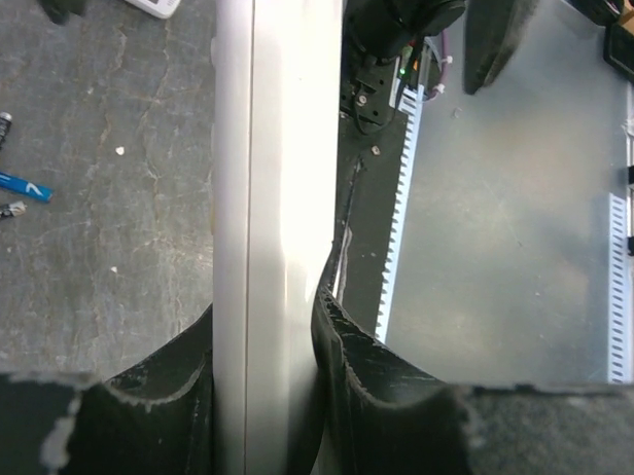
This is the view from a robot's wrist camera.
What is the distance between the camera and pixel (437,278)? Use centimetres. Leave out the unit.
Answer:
48.5
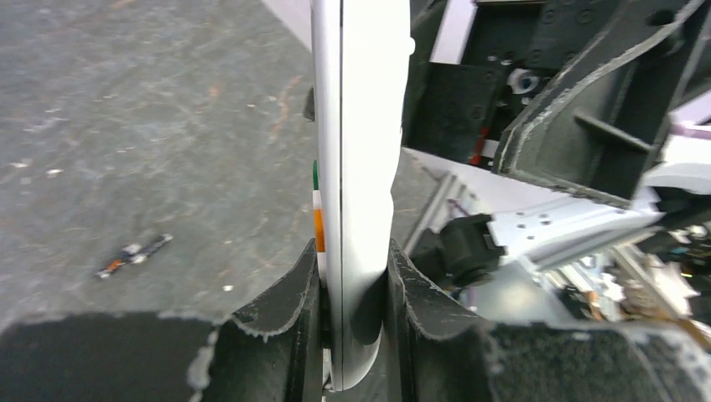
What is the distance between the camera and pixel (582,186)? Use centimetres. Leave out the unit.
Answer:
12.9
